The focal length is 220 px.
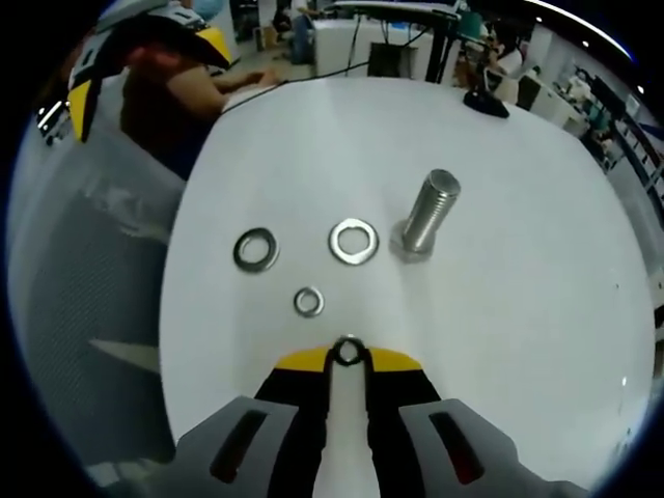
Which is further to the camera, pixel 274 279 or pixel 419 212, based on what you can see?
pixel 274 279

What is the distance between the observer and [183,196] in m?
0.185

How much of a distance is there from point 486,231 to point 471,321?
8.2 centimetres

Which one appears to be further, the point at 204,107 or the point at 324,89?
the point at 204,107

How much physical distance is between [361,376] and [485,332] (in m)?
0.092

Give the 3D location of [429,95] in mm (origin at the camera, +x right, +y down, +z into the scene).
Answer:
(154, -269, 284)

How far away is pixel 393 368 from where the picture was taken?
0.276ft

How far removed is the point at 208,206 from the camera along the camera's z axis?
0.578 ft

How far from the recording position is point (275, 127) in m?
0.230

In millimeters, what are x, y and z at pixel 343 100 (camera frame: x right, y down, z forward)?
(7, -218, 260)

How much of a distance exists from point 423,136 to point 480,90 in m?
0.236

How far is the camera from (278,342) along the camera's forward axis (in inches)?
4.96

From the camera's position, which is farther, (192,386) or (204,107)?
(204,107)

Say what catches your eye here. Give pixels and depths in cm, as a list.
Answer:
- large bolt (427, 213): 10.9 cm

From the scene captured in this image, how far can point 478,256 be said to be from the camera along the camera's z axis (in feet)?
0.493

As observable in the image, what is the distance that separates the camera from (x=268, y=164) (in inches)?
7.76

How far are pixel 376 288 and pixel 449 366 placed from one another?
74mm

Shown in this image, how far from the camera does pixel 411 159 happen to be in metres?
0.199
